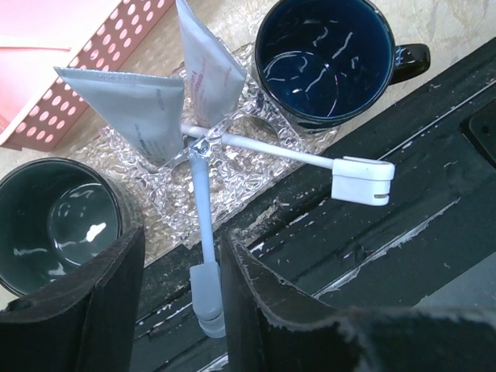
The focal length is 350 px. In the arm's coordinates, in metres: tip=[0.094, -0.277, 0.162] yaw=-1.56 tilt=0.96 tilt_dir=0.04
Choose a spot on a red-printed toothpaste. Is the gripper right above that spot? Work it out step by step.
Red-printed toothpaste: at (207, 65)
Spot straight below the gripper: (192, 232)
Error right in the picture ≈ 0.011 m
Error up in the picture ≈ 0.081 m
Picture right, in the arm's axes = (cos(yaw), sin(yaw)) = (cos(-1.56), sin(-1.56)) = (0.011, -1.000)
Picture up, in the arm's axes = (-sin(yaw), cos(yaw)) = (1.000, 0.011)
Move = error right * picture right + error up * picture up = 0.011 * (0.011, -1.000) + 0.081 * (1.000, 0.011) = (0.081, -0.010) m
Target = tip + move = (0.094, -0.277) + (0.081, -0.010) = (0.175, -0.287) m
Distance to move = sqrt(0.081^2 + (-0.010)^2) = 0.082 m
Lined up (within 0.02 m)? 0.082 >= 0.02, so no
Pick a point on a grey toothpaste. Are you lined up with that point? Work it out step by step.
Grey toothpaste: at (131, 114)
Spot straight below the gripper: (192, 232)
Error right in the picture ≈ -0.025 m
Error up in the picture ≈ 0.056 m
Picture right, in the arm's axes = (cos(yaw), sin(yaw)) = (cos(-1.56), sin(-1.56)) = (0.011, -1.000)
Picture up, in the arm's axes = (-sin(yaw), cos(yaw)) = (1.000, 0.011)
Move = error right * picture right + error up * picture up = -0.025 * (0.011, -1.000) + 0.056 * (1.000, 0.011) = (0.056, 0.026) m
Target = tip + move = (0.094, -0.277) + (0.056, 0.026) = (0.150, -0.251) m
Distance to move = sqrt(0.056^2 + 0.026^2) = 0.062 m
Lined up (within 0.02 m)? 0.062 >= 0.02, so no
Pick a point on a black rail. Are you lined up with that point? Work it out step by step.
Black rail: at (368, 252)
Spot straight below the gripper: (192, 232)
Error right in the picture ≈ 0.143 m
Error up in the picture ≈ -0.019 m
Picture right, in the arm's axes = (cos(yaw), sin(yaw)) = (cos(-1.56), sin(-1.56)) = (0.011, -1.000)
Picture up, in the arm's axes = (-sin(yaw), cos(yaw)) = (1.000, 0.011)
Move = error right * picture right + error up * picture up = 0.143 * (0.011, -1.000) + (-0.019) * (1.000, 0.011) = (-0.017, -0.143) m
Target = tip + move = (0.094, -0.277) + (-0.017, -0.143) = (0.077, -0.420) m
Distance to move = sqrt((-0.017)^2 + (-0.143)^2) = 0.144 m
Lined up (within 0.02 m)? 0.144 >= 0.02, so no
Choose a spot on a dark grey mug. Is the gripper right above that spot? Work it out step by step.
Dark grey mug: at (50, 227)
Spot straight below the gripper: (192, 232)
Error right in the picture ≈ -0.123 m
Error up in the picture ≈ 0.001 m
Picture right, in the arm's axes = (cos(yaw), sin(yaw)) = (cos(-1.56), sin(-1.56)) = (0.011, -1.000)
Picture up, in the arm's axes = (-sin(yaw), cos(yaw)) = (1.000, 0.011)
Move = error right * picture right + error up * picture up = -0.123 * (0.011, -1.000) + 0.001 * (1.000, 0.011) = (0.000, 0.123) m
Target = tip + move = (0.094, -0.277) + (0.000, 0.123) = (0.094, -0.154) m
Distance to move = sqrt(0.000^2 + 0.123^2) = 0.123 m
Lined up (within 0.02 m)? 0.123 >= 0.02, so no
